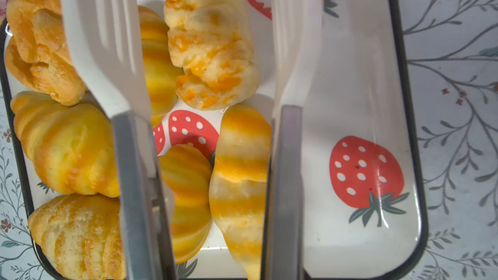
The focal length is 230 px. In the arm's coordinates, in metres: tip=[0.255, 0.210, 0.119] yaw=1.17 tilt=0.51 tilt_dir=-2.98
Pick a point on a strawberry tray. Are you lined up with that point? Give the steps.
Strawberry tray: pixel (363, 88)
Where the gripper would land: (242, 203)
Gap right in the image ≈ 0.081 m
Gap up in the image ≈ 0.075 m
Image right, in the arm's axes = (cos(yaw), sin(yaw)) = (cos(1.17), sin(1.17)) = (0.390, 0.921)
Image up, in the arm's axes = (-sin(yaw), cos(yaw)) = (-0.921, 0.390)
Move = gap right · image right + gap up · image up = 0.081 · (0.390, 0.921) + 0.075 · (-0.921, 0.390) = (-0.037, 0.104) m
Goal = tip + move = (0.255, 0.210) + (-0.037, 0.104) = (0.218, 0.314) m
Length of the move = √((-0.037)² + 0.104²) = 0.110 m
Lined up (within 0.02 m)? 0.110 ≥ 0.02, so no
